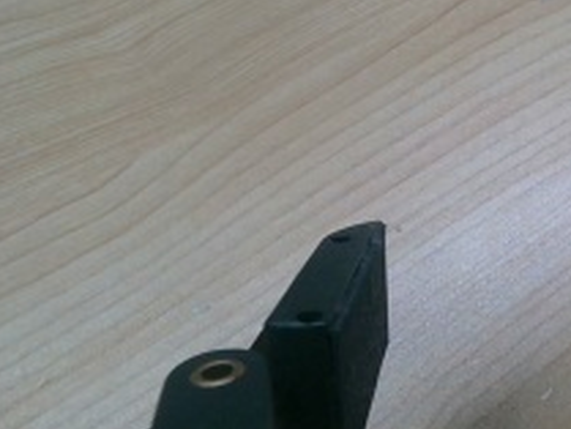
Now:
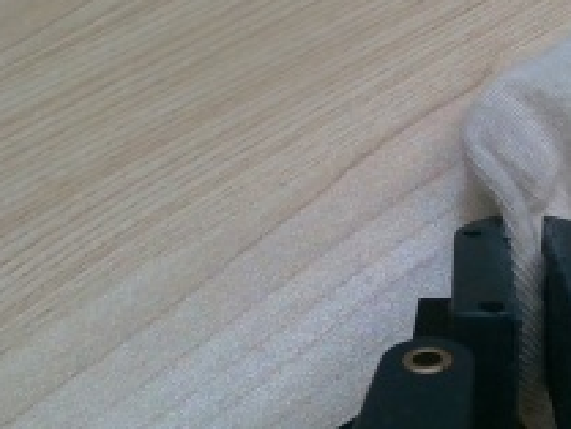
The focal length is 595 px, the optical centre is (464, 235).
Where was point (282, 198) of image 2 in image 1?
[410, 24]
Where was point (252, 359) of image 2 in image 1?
[401, 101]
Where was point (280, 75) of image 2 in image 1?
out of view
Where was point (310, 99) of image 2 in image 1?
out of view
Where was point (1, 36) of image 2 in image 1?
out of view
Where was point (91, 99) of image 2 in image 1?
out of view
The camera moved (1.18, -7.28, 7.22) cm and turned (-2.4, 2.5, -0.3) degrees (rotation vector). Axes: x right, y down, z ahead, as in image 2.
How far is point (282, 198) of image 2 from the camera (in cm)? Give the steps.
Match in image 1: (410, 24)
Lens distortion: small
Without the rotation = (410, 24) rotated by (2.4, -2.5, 0.3) degrees = (384, -6)
Parallax in y = -6 - 198 = -204 px
Pixels from centre = -6 - 235 = -241 px
Depth = (focal length * move down - pixels from centre * move ahead) / parallax = (595 * (-7.28) - (-241) * 7.22) / (-204) = (-4331.6 - (-1740.02)) / (-204) = -2591.58 / (-204) = 12.7 cm
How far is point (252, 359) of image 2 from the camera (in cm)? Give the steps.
Match in image 1: (401, 101)
Lens distortion: small
Without the rotation = (401, 101) rotated by (2.4, -2.5, 0.3) degrees = (375, 73)
Parallax in y = 73 - 359 = -286 px
Pixels from centre = 73 - 235 = -162 px
Depth = (focal length * move down - pixels from centre * move ahead) / parallax = (595 * (-7.28) - (-162) * 7.22) / (-286) = (-4331.6 - (-1169.64)) / (-286) = -3161.96 / (-286) = 11.1 cm
